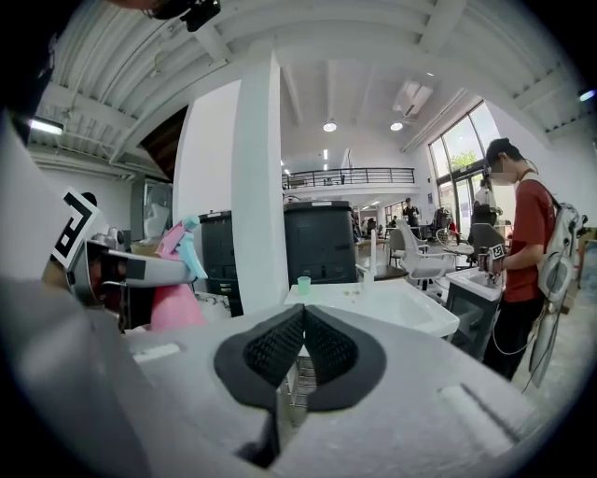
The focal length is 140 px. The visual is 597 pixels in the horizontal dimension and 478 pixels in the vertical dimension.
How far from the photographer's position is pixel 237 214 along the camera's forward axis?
66.9 centimetres

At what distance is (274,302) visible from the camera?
67.9cm

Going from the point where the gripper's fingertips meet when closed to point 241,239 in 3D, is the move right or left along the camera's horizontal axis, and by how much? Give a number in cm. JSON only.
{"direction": "left", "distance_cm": 29.0}

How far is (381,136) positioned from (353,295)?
23.626 ft

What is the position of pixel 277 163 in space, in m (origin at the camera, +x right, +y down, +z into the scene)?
(-0.137, -0.429, 0.778)

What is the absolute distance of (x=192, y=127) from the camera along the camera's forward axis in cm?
102.4

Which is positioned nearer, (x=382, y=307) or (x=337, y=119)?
(x=382, y=307)

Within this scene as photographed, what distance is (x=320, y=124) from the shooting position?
473.5cm

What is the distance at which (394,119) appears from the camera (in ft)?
13.132

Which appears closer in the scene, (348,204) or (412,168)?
(348,204)

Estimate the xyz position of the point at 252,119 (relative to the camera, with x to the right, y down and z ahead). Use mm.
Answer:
(-267, -643, 628)

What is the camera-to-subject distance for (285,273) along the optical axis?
0.873m

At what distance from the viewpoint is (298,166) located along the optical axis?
6154mm

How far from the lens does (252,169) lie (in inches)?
25.41

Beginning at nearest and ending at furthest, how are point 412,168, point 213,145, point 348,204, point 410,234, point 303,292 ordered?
point 303,292
point 348,204
point 410,234
point 213,145
point 412,168

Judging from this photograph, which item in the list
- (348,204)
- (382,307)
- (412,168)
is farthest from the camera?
(412,168)

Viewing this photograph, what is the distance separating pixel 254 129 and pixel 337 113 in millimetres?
5651

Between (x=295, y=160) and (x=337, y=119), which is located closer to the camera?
(x=337, y=119)

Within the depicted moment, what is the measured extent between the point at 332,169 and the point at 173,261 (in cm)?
682.1

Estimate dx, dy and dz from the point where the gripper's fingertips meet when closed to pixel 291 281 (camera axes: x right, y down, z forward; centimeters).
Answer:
(-5.7, 26.5, 85.6)

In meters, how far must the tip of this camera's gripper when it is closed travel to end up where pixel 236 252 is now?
0.661

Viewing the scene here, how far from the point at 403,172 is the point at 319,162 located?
387.8cm

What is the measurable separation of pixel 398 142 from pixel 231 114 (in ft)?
22.751

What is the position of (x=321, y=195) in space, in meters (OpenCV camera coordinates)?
(0.884, -1.728, 5.832)

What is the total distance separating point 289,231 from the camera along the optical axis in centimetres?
94.6

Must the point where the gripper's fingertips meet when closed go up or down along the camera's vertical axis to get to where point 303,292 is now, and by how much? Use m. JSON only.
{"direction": "down", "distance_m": 0.266}

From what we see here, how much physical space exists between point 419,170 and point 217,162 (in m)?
7.315
